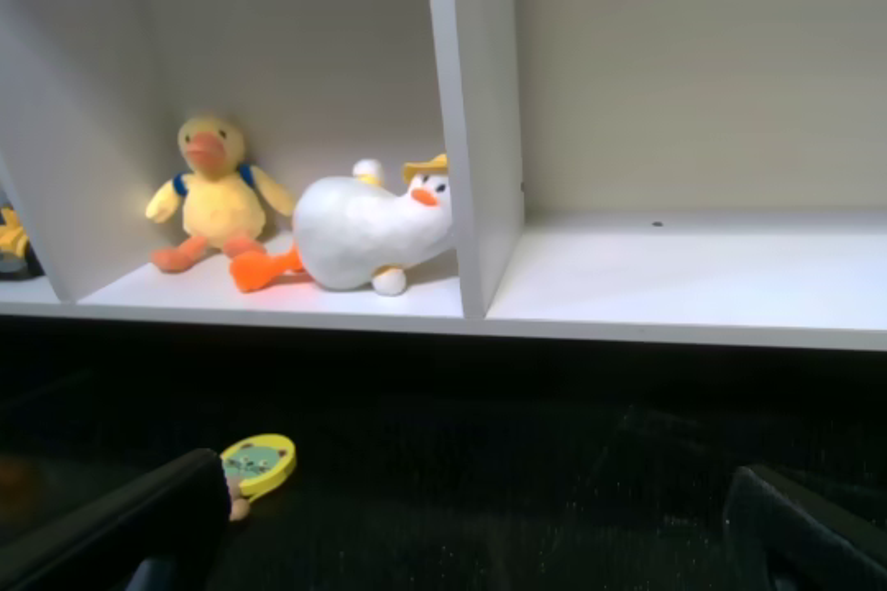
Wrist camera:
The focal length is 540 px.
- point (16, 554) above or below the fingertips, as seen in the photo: Below.
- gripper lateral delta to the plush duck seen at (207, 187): 23 cm to the left.
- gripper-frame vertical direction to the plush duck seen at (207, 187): Down.
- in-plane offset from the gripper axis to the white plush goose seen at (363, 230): 8 cm to the left and 5 cm down.
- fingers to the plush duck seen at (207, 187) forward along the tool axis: 35 cm.
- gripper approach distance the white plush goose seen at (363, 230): 24 cm.
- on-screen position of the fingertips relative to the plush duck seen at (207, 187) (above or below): Below.
